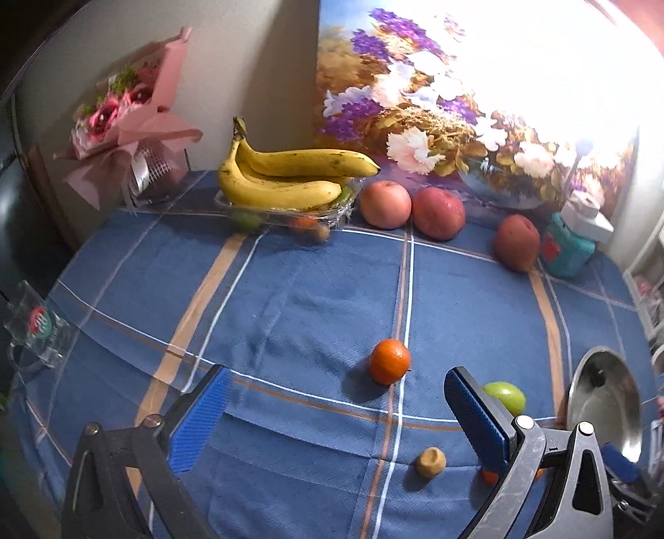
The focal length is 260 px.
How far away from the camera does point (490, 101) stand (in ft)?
0.766

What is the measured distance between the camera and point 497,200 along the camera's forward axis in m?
0.332

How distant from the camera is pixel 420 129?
0.969 ft

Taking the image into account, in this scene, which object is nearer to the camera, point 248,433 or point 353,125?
point 248,433

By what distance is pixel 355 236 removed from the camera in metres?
0.331

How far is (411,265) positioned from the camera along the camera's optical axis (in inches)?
11.88

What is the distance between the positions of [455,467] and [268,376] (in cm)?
19.0

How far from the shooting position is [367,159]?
281 millimetres

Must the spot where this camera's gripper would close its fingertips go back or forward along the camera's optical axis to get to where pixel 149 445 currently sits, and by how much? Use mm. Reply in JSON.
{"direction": "back", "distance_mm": 80}

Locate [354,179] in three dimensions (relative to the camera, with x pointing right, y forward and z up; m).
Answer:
(0.025, 0.328, 0.155)

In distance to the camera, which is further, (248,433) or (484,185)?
(484,185)

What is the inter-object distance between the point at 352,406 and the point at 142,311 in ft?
0.889

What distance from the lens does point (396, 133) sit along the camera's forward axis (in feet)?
1.007

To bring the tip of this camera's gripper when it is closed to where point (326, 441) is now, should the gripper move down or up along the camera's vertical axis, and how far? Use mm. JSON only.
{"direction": "down", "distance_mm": 89}

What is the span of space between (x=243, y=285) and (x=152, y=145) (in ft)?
0.990

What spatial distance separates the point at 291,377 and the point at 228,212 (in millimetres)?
235

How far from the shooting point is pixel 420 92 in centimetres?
25.7

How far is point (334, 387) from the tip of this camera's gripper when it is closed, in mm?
97

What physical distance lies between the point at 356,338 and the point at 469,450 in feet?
0.514

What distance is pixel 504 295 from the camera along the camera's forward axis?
0.275 meters

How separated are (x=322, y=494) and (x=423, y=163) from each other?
0.416 metres

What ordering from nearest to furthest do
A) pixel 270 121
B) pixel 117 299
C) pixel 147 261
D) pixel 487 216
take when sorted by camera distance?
pixel 117 299 < pixel 147 261 < pixel 487 216 < pixel 270 121

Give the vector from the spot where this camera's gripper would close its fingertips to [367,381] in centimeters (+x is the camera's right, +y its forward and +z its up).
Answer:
(2.8, 8.7, -4.6)

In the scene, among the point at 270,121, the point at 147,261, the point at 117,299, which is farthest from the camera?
the point at 270,121

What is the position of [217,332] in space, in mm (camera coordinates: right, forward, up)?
(-123, 242, -43)

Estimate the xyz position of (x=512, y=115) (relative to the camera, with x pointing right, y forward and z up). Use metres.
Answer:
(0.256, 0.234, 0.255)

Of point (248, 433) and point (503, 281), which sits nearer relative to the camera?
point (248, 433)
